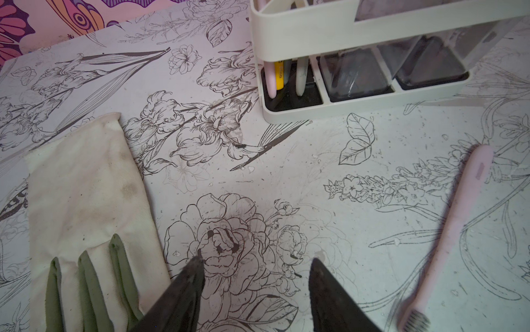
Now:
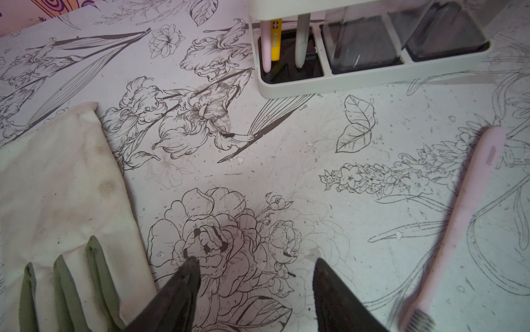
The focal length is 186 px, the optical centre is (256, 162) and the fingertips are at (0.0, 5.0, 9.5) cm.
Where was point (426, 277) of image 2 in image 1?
[422, 281]
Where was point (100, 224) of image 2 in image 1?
[122, 223]
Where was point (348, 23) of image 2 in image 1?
[344, 54]
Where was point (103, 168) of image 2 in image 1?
[126, 172]
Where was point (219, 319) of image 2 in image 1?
[230, 316]
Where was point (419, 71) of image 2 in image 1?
[410, 98]
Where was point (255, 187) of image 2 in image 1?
[265, 194]
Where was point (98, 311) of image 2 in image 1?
[119, 303]
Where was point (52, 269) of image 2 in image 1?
[77, 264]
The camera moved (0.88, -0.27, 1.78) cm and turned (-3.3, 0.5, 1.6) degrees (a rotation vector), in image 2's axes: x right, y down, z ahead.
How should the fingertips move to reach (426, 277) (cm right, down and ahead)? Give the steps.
Match in image 1: (422, 281)
Lens distortion: small
With the camera's turn undone = (422, 281) rotated by (3.3, -0.5, -1.6) degrees = (417, 261)
Disparity in y = 261 - 277 = -16 px
Pixels from centre = 261 - 162 = 99 px
Depth = (focal length * move down - pixels from centre * move ahead) / disparity = (186 * (-0.27) - 99 * 1.78) / (-16) = (-50.22 - 176.22) / (-16) = -226.44 / (-16) = 14.2 cm
Right of the camera: about 13.1 cm
Down from the camera: about 8.3 cm
Offset = (right, down, depth) - fingertips = (13.1, 8.3, 14.2) - (0.0, 5.0, 9.5) = (13.1, 3.3, 4.7) cm
Would closing now pinch that exact spot? no
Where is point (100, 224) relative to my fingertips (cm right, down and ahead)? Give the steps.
Match in image 1: (122, 223)
Lens distortion: small
With the camera's turn undone = (122, 223) rotated by (3.3, -0.5, -1.6) degrees = (123, 215)
Disparity in x = 123 - 100 = 23 px
Pixels from centre = 123 - 256 = -133 px
Depth = (focal length * move right - pixels from centre * move ahead) / disparity = (186 * 0.88 - (-133) * 1.78) / 23 = (163.68 - (-236.74)) / 23 = 400.42 / 23 = 17.4 cm
Right of the camera: about -14.6 cm
Down from the camera: about 5.4 cm
Offset = (right, down, depth) - fingertips = (-14.6, 5.4, 17.4) - (0.0, 5.0, 9.5) = (-14.6, 0.4, 7.9) cm
Would closing now pinch that exact spot? no
